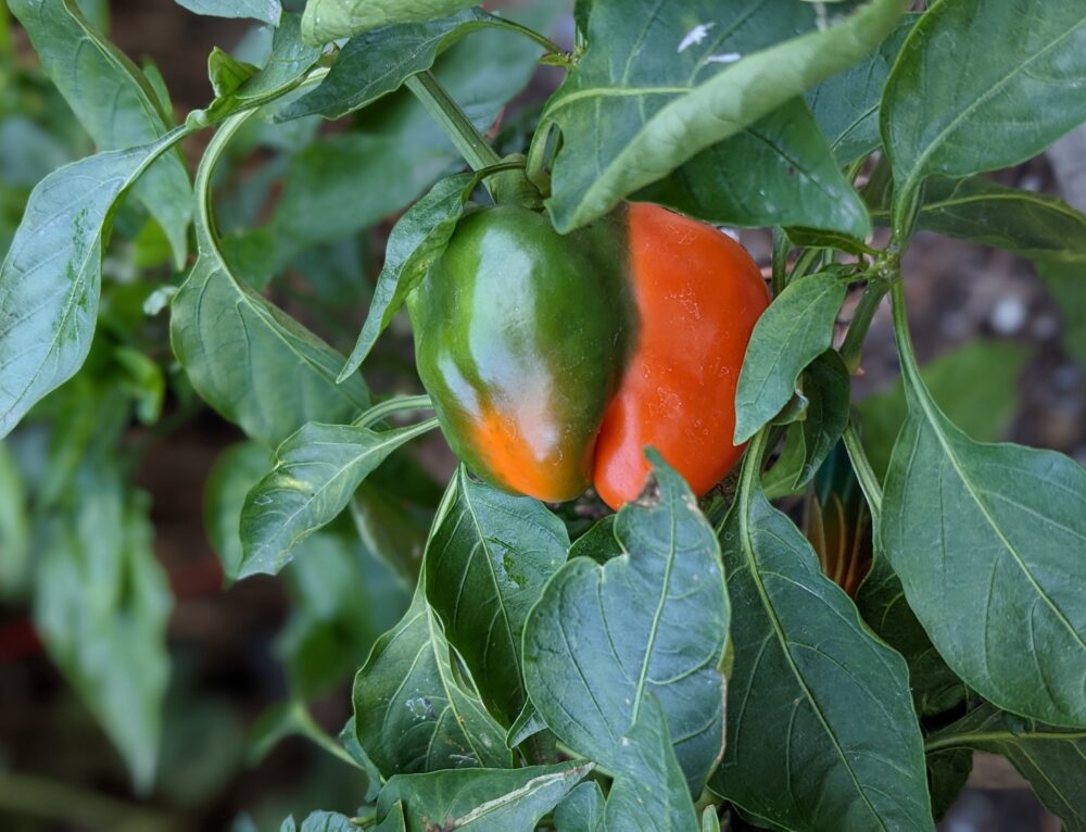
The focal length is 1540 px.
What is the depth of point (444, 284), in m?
0.338
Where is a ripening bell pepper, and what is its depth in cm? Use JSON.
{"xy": [588, 347], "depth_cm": 33.1}
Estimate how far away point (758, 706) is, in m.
0.340
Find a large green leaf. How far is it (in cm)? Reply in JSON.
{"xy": [638, 633], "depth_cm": 32.1}
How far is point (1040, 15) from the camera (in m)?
0.307
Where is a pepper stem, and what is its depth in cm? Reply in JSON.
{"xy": [471, 142], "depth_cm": 36.8}
